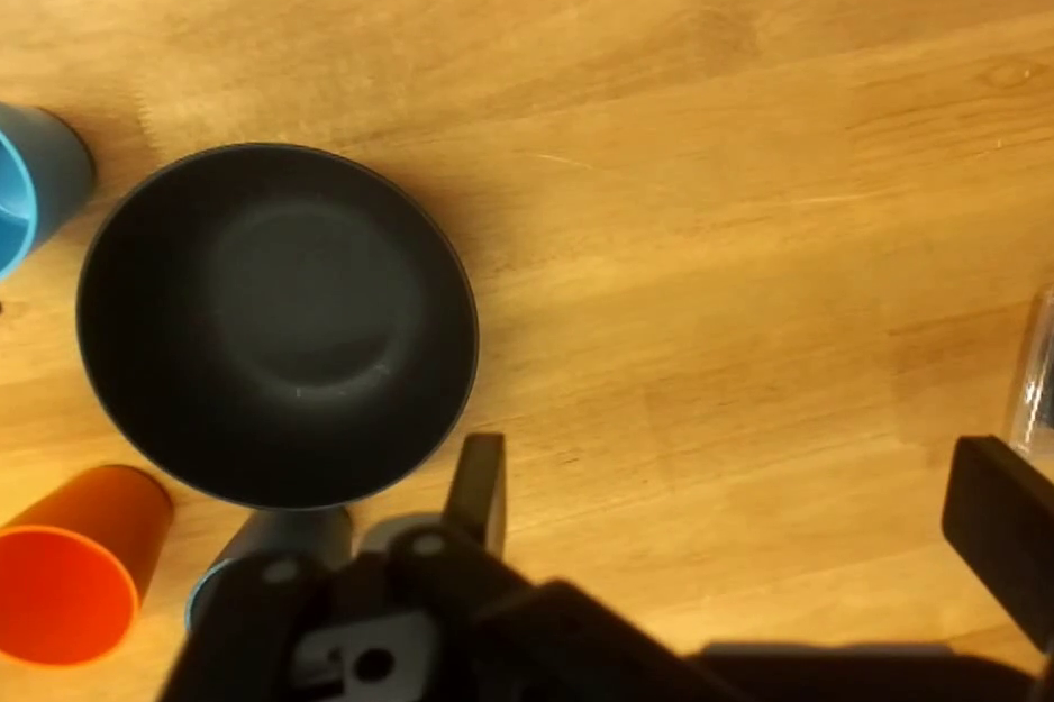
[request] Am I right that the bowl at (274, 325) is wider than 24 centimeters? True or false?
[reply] False
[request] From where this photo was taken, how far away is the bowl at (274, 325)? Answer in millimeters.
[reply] About 422 millimeters
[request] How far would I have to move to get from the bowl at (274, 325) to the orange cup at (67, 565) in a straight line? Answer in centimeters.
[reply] About 16.9 centimeters
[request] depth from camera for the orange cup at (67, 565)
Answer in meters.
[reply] About 0.434 meters
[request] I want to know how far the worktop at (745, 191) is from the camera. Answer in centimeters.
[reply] About 43.2 centimeters
